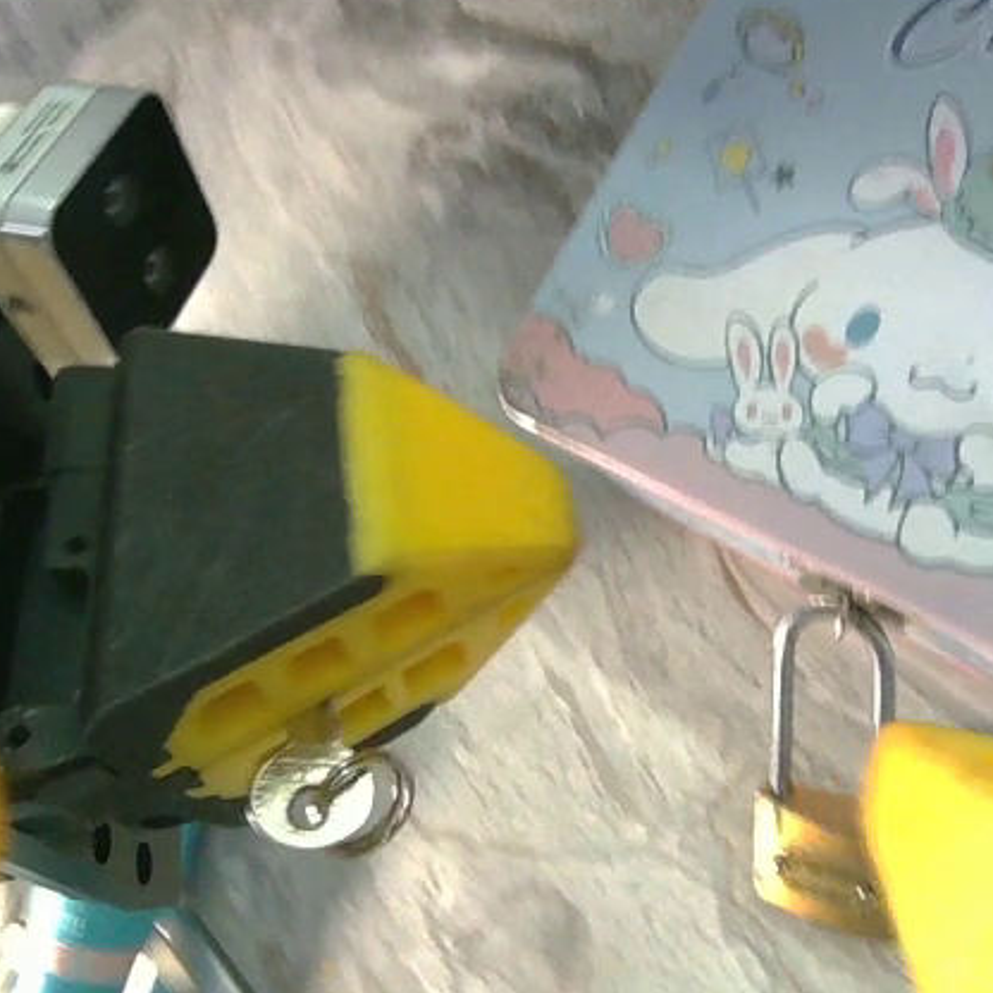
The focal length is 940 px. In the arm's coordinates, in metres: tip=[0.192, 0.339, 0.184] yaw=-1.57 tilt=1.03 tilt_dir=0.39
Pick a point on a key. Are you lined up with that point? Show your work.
Key: at (325, 793)
Where the gripper would land if lowered straight down: (791, 838)
Offset right in the image ≈ -0.029 m
Offset up in the image ≈ 0.001 m
Image right, in the arm's axes = (cos(yaw), sin(yaw)) = (cos(-1.57), sin(-1.57)) = (0.001, -1.000)
Image up, in the arm's axes = (-sin(yaw), cos(yaw)) = (1.000, 0.001)
Move = offset right × image right + offset up × image up = -0.029 × (0.001, -1.000) + 0.001 × (1.000, 0.001) = (0.001, 0.029) m
Goal = tip + move = (0.192, 0.339) + (0.001, 0.029) = (0.193, 0.368) m
Length of the move = √(0.001² + 0.029²) = 0.029 m
Lined up (within 0.02 m)? 0.029 ≥ 0.02, so no
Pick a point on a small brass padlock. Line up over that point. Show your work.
Small brass padlock: at (822, 841)
Where the gripper would land if lowered straight down: (791, 838)
Offset right in the image ≈ 0.006 m
Offset up in the image ≈ -0.001 m
Image right, in the arm's axes = (cos(yaw), sin(yaw)) = (cos(-1.57), sin(-1.57)) = (0.001, -1.000)
Image up, in the arm's axes = (-sin(yaw), cos(yaw)) = (1.000, 0.001)
Move = offset right × image right + offset up × image up = 0.006 × (0.001, -1.000) + (-0.001) × (1.000, 0.001) = (-0.001, -0.006) m
Goal = tip + move = (0.192, 0.339) + (-0.001, -0.006) = (0.191, 0.333) m
Length of the move = √((-0.001)² + (-0.006)²) = 0.006 m
Lined up to begin with (within 0.02 m)? 0.006 < 0.02, so yes
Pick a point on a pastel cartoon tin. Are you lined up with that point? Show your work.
Pastel cartoon tin: at (898, 361)
Where the gripper would land if lowered straight down: (791, 838)
Offset right in the image ≈ 0.047 m
Offset up in the image ≈ 0.077 m
Image right, in the arm's axes = (cos(yaw), sin(yaw)) = (cos(-1.57), sin(-1.57)) = (0.001, -1.000)
Image up, in the arm's axes = (-sin(yaw), cos(yaw)) = (1.000, 0.001)
Move = offset right × image right + offset up × image up = 0.047 × (0.001, -1.000) + 0.077 × (1.000, 0.001) = (0.077, -0.047) m
Goal = tip + move = (0.192, 0.339) + (0.077, -0.047) = (0.269, 0.292) m
Length of the move = √(0.077² + (-0.047)²) = 0.090 m
Lined up (within 0.02 m)? 0.090 ≥ 0.02, so no
